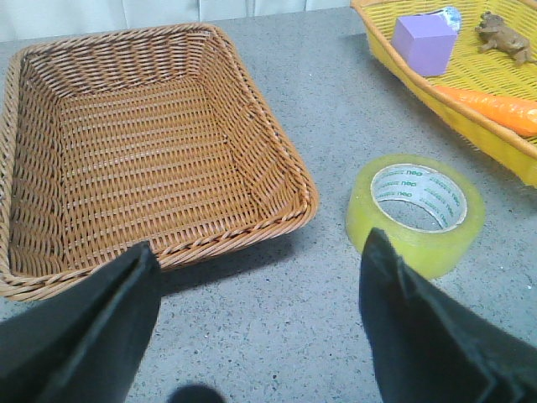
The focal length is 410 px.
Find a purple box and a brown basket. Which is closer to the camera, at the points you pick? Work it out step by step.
Purple box: pixel (424, 39), depth ≈ 52.6 cm
Brown basket: pixel (143, 134), depth ≈ 45.7 cm
Comparison: 45.7 < 52.6
Closer to the camera: brown basket
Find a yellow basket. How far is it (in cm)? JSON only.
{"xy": [492, 73], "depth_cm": 58.3}
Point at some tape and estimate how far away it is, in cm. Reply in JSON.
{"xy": [418, 180], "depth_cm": 39.8}
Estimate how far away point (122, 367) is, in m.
0.089
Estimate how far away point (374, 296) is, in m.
0.101
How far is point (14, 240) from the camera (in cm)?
30.1
